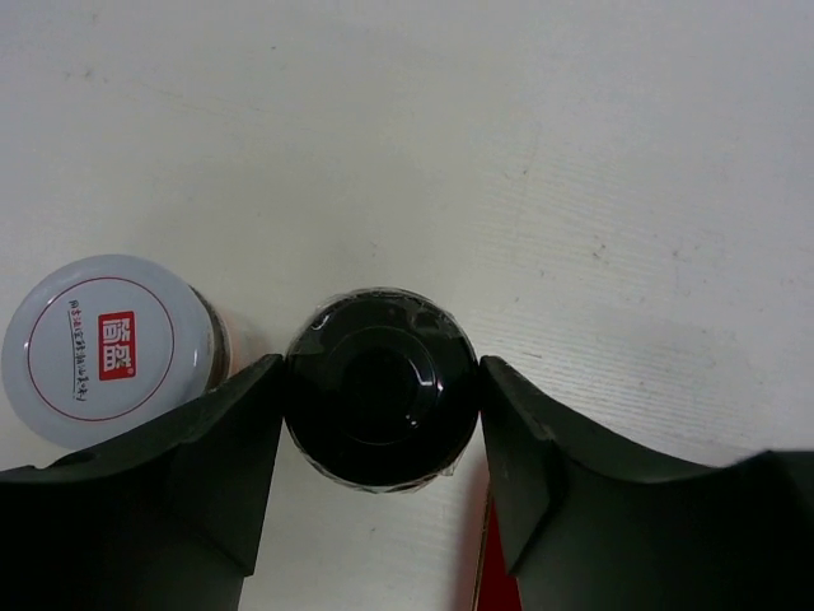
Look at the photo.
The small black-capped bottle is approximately 5 cm in width.
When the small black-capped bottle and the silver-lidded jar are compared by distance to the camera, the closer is the small black-capped bottle.
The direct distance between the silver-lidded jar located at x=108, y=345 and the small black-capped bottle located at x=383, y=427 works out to 9 cm.
